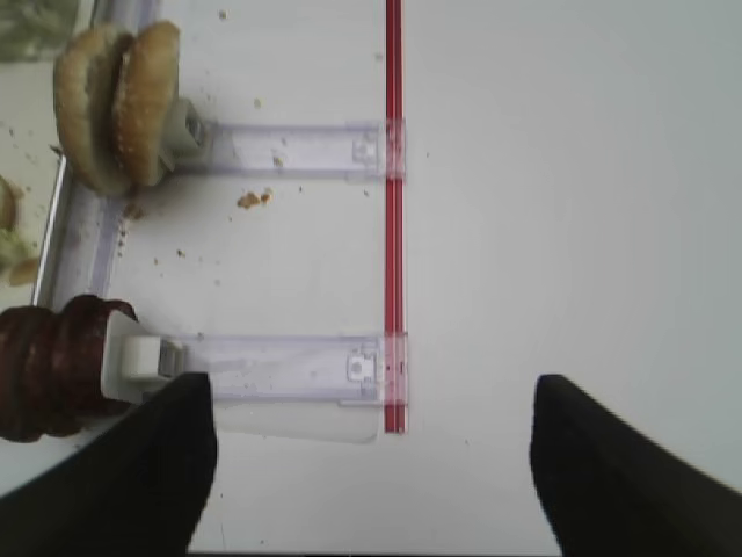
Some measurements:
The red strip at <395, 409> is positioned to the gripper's right.
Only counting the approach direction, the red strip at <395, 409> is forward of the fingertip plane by 14.5 cm.
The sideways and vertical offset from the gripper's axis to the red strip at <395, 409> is 1.2 cm to the right and 10.5 cm down.
